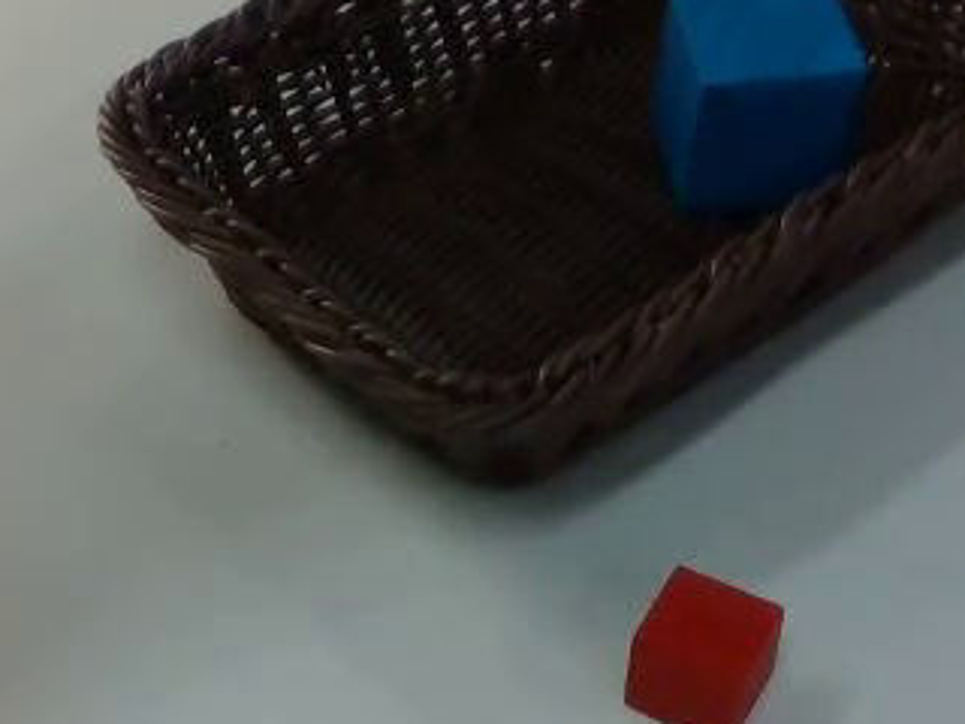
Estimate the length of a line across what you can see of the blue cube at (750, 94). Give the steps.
True span ~ 6.5 cm
Endpoints: (657, 102), (867, 86)
Span in pixels = sqrt((867 - 657)**2 + (102 - 86)**2) = 211 px
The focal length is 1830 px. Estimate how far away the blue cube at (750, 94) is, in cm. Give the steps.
Depth = focal length * true span / span in pixels = 1830 * 6.5 / 211 = 56.4 cm
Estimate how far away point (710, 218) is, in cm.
58.9
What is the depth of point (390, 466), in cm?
54.1
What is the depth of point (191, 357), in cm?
57.7
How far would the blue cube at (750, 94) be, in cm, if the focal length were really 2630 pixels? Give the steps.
Depth = focal length * true span / span in pixels = 2630 * 6.5 / 211 = 81.0 cm
